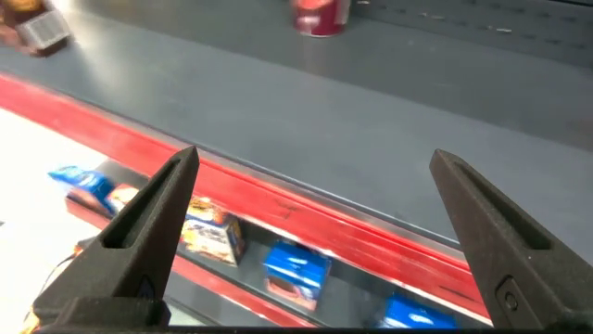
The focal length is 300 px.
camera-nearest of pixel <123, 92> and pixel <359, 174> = pixel <359, 174>
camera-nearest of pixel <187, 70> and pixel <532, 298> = pixel <532, 298>
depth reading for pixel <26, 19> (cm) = 32.1
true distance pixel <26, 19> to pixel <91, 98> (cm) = 11.0
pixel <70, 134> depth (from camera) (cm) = 33.0
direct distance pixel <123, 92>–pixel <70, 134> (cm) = 7.5
